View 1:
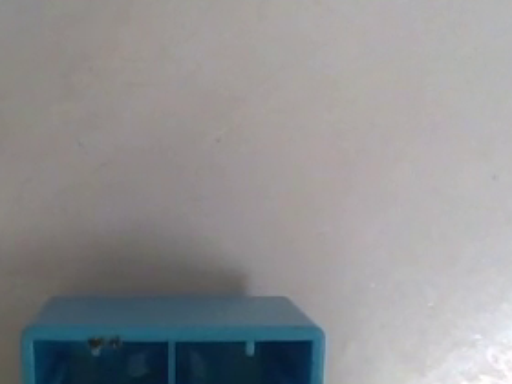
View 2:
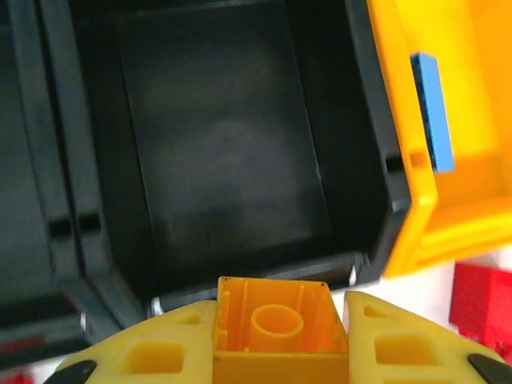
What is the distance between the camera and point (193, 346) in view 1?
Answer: Maybe 8.4 cm.
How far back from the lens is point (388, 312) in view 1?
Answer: Point (388, 312) in view 1 sits about 10.2 cm away.
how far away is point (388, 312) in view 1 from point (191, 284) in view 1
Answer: That's roughly 2.8 cm.
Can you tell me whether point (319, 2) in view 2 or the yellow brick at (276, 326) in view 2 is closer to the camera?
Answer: The yellow brick at (276, 326) in view 2 is the nearer one.
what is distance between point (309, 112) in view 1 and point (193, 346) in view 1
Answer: The distance is about 3.6 cm.
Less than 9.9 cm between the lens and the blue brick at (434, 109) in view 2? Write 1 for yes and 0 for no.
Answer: 0
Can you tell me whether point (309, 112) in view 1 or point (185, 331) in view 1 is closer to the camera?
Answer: Point (185, 331) in view 1, I think.
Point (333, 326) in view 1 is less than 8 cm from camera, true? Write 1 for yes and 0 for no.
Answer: 0
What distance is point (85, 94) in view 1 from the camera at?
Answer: Estimated at 9.3 cm.
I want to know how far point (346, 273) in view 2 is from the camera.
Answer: Point (346, 273) in view 2 sits about 17.5 cm away.
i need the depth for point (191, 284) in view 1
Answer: Approximately 9.7 cm.
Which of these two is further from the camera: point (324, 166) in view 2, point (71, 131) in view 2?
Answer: Point (324, 166) in view 2, by depth.
